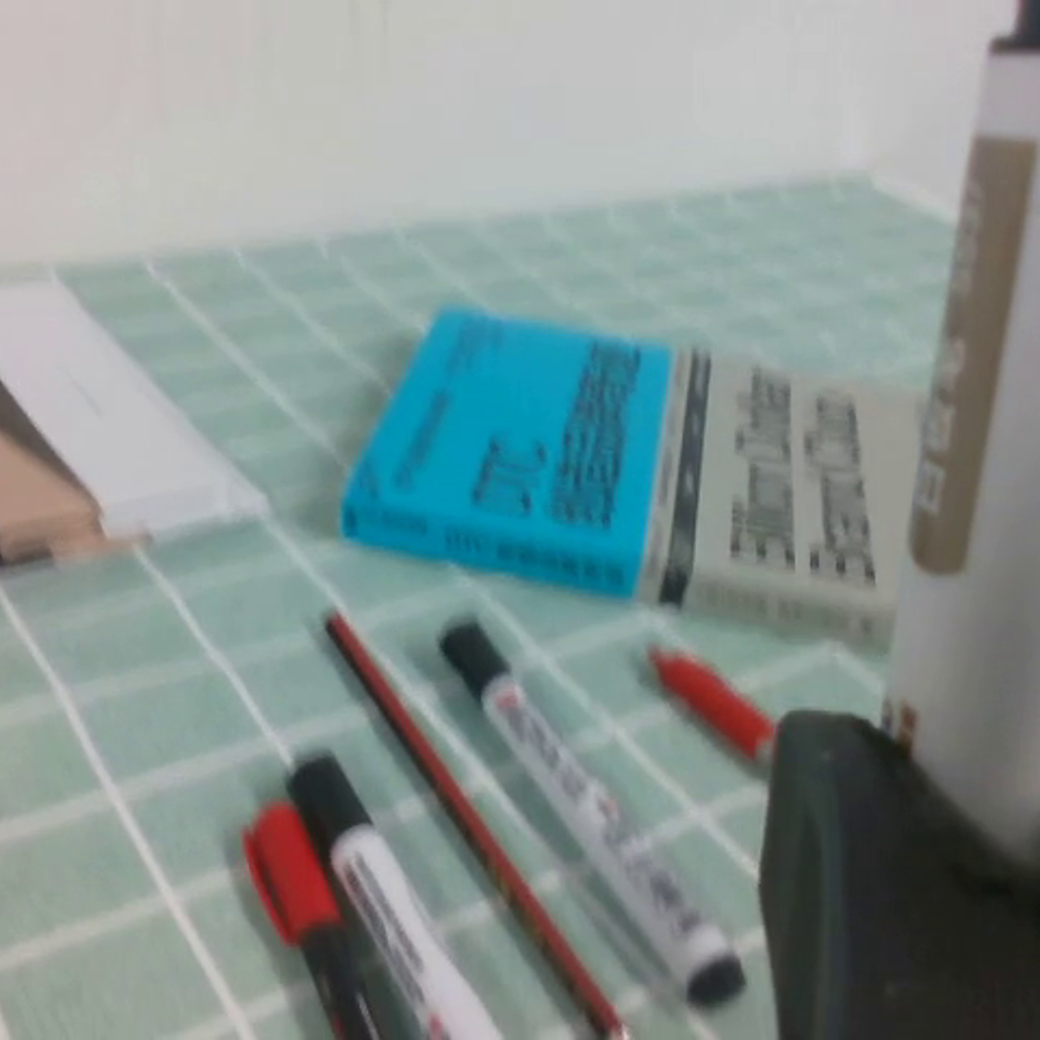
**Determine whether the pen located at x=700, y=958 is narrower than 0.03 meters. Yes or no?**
Yes

